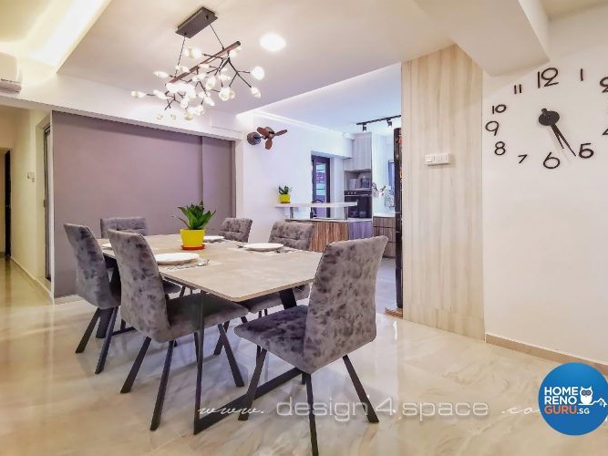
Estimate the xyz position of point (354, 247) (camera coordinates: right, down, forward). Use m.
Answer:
(0.20, 0.08, 1.37)

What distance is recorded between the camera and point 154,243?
263cm

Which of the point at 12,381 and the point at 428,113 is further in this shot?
the point at 428,113

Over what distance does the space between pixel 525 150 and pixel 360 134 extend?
192 inches

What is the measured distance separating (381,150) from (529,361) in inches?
215

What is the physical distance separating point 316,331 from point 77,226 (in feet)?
5.71

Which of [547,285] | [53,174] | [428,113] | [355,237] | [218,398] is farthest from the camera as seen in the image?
[355,237]

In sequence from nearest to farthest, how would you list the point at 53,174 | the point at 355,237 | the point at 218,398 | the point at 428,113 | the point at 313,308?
the point at 313,308 < the point at 218,398 < the point at 428,113 < the point at 53,174 < the point at 355,237

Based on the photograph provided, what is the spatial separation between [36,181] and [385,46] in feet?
15.0

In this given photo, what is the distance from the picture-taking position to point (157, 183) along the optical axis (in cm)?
427

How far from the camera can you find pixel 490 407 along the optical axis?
1806 mm

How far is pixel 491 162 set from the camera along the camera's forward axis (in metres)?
2.57

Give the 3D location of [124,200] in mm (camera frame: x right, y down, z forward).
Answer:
(-2204, -341, 3973)

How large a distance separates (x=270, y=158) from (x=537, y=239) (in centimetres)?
390

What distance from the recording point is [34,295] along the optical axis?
12.3 ft

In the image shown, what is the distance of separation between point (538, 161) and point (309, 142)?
4.22 metres

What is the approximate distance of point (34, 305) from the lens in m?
3.39

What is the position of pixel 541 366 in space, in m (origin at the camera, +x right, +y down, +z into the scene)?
(1.57, 0.91, 2.27)

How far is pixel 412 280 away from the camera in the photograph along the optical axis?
307 cm

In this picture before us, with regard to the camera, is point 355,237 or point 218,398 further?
point 355,237

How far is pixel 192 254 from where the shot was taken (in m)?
1.93

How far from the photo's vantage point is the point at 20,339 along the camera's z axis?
2546 millimetres

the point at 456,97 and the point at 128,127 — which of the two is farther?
the point at 128,127
